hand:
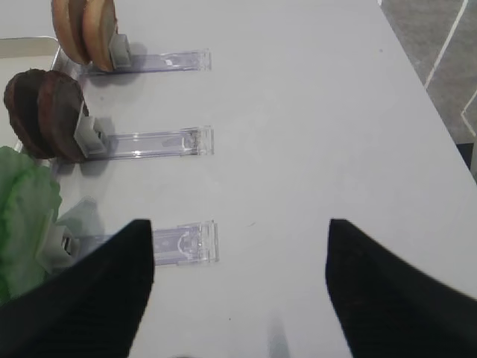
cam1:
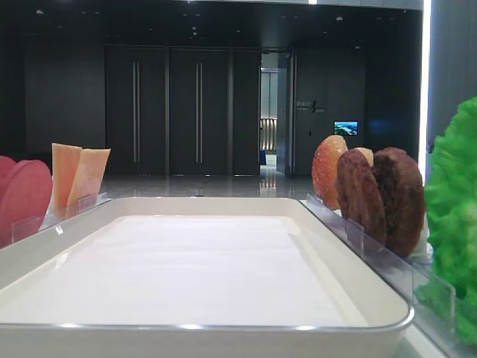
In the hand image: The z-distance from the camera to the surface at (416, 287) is 0.078 m.
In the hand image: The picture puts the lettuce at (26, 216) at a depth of 0.236 m.
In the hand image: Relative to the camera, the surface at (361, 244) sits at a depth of 0.098 m.
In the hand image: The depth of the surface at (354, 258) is 0.098 m.
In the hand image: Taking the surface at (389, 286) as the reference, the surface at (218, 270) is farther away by 0.224 m.
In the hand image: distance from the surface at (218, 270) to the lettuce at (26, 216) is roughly 0.147 m
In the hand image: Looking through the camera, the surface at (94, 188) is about 0.350 m away.
